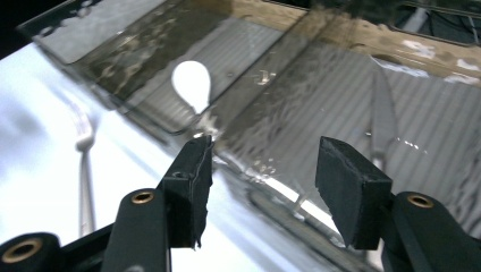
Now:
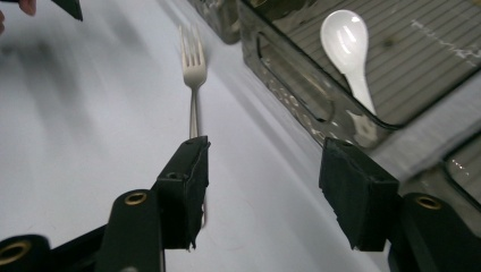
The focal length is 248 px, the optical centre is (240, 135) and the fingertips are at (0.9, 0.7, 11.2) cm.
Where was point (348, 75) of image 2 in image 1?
[194, 106]
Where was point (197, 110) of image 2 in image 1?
[88, 168]
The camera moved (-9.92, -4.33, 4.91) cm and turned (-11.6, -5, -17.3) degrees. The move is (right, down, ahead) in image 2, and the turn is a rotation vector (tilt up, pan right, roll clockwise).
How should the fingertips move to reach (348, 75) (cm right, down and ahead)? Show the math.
Match in image 1: (194, 106)
Lens distortion: small
With the camera's turn undone = (194, 106) rotated by (11.6, 5, 17.3) degrees = (233, 45)
Shift in x = 233 - 348 = -115 px
Pixels from centre = 233 - 240 = -7 px
Depth = (focal length × move right - pixels from centre × move ahead) / shift = (248 × (-9.92) - (-7) × 4.91) / (-115) = (-2460.16 - (-34.37)) / (-115) = -2425.79 / (-115) = 21.1 cm
Right of the camera = (x - centre x) × depth / focal length = (348 - 240) × 21.1 / 248 = 9.2 cm
Down from the camera = (y - centre y) × depth / focal length = (75 - 135) × 21.1 / 248 = -5.1 cm
Offset = (right, down, depth) - fingertips = (9.2, -5.1, 21.1) - (0.9, 0.7, 11.2) = (8.3, -5.8, 9.9) cm
Between the fingers? no
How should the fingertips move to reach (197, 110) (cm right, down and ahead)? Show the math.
Match in image 1: (88, 168)
Lens distortion: small
With the camera's turn undone = (88, 168) rotated by (11.6, 5, 17.3) degrees = (119, 76)
Shift in x = 119 - 197 = -78 px
Pixels from centre = 119 - 240 = -121 px
Depth = (focal length × move right - pixels from centre × move ahead) / shift = (248 × (-9.92) - (-121) × 4.91) / (-78) = (-2460.16 - (-594.11)) / (-78) = -1866.05 / (-78) = 23.9 cm
Right of the camera = (x - centre x) × depth / focal length = (197 - 240) × 23.9 / 248 = -4.1 cm
Down from the camera = (y - centre y) × depth / focal length = (110 - 135) × 23.9 / 248 = -2.4 cm
Offset = (right, down, depth) - fingertips = (-4.1, -2.4, 23.9) - (0.9, 0.7, 11.2) = (-5.0, -3.1, 12.7) cm
Between the fingers? no
